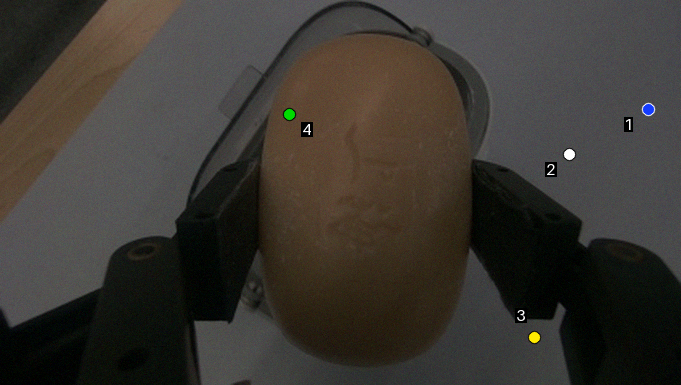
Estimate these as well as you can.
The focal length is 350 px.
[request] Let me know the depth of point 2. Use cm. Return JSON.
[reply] {"value_cm": 17.6}
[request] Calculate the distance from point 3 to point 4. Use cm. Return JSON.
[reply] {"value_cm": 15.7}
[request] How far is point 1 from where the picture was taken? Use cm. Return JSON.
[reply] {"value_cm": 17.6}
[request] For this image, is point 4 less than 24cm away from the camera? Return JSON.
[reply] {"value": true}
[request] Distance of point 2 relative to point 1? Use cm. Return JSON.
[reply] {"value_cm": 4.6}
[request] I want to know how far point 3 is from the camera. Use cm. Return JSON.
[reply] {"value_cm": 16.6}
